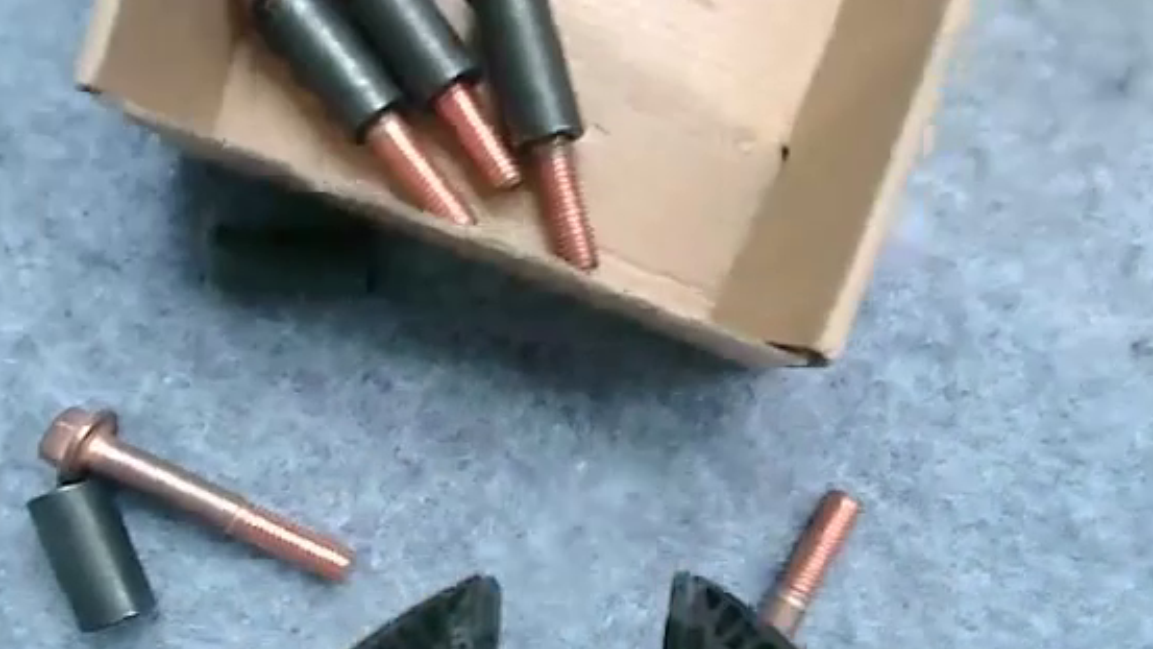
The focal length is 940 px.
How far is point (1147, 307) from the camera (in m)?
0.230
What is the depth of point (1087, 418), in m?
0.231
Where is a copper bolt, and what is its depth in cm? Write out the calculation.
Location: (82, 445)
Endpoints: (47, 430), (314, 530)
Size in pixels = sqrt((314 - 47)^2 + (530 - 430)^2) = 285 px
Real size: about 6.3 cm
Distance = focal length * real size / size in pixels = 940 * 6.3 / 285 = 20.8 cm
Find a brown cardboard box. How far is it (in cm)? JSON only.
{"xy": [757, 61], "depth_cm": 22.4}
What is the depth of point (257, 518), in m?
0.221
